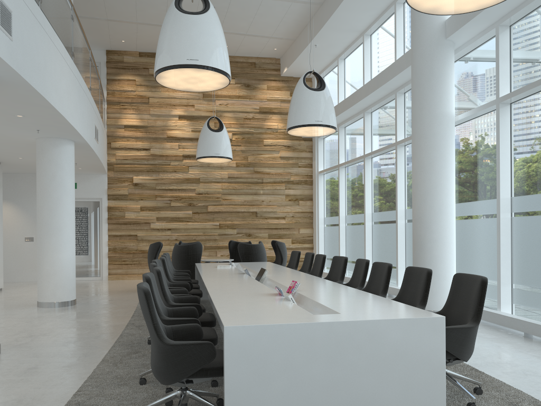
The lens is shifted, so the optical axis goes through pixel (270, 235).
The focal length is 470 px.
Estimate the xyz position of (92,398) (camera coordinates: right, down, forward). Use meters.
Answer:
(-1.42, 1.30, 3.73)

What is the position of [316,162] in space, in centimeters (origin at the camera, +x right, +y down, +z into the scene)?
(140, -223, 1432)

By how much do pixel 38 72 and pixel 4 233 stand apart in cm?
896

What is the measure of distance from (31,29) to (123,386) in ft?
14.3

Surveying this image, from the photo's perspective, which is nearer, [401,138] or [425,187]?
[425,187]

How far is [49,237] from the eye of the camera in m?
8.51

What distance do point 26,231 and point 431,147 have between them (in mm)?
11310

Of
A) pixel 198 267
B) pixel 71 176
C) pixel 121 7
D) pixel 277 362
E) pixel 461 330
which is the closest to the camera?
pixel 277 362

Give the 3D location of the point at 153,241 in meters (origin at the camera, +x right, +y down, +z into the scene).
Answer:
(-3.46, 0.17, 13.84)

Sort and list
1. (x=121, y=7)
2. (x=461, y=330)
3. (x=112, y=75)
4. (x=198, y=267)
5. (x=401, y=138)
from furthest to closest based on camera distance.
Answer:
(x=112, y=75), (x=121, y=7), (x=401, y=138), (x=198, y=267), (x=461, y=330)

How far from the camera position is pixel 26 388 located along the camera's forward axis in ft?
13.2

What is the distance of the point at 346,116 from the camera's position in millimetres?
11898

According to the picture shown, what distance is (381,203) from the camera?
10.8 meters

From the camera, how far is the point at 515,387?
3954 millimetres

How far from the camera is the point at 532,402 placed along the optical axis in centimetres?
357

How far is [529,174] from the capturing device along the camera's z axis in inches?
246

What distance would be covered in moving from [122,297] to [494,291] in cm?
710

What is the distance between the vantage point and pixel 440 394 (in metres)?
3.17

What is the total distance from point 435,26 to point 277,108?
754cm

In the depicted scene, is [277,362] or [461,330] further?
[461,330]

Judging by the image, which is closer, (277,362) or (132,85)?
(277,362)

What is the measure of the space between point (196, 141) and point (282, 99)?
2949 millimetres

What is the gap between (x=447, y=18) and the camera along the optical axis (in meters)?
7.24
